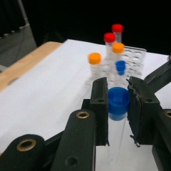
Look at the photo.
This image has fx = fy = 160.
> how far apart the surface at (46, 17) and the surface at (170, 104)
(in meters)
Looks like 1.37 m.
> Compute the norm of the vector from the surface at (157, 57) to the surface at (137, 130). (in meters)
Looks like 0.43 m.
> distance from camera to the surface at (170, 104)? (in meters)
Roughly 0.31 m.
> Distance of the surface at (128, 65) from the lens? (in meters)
Around 0.31 m.
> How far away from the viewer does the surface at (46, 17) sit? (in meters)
Somewhere near 1.41 m.
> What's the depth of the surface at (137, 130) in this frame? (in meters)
Depth: 0.07 m.
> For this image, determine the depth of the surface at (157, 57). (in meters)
The camera is 0.44 m from the surface at (157, 57).
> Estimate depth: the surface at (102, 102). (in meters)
It's about 0.07 m away.
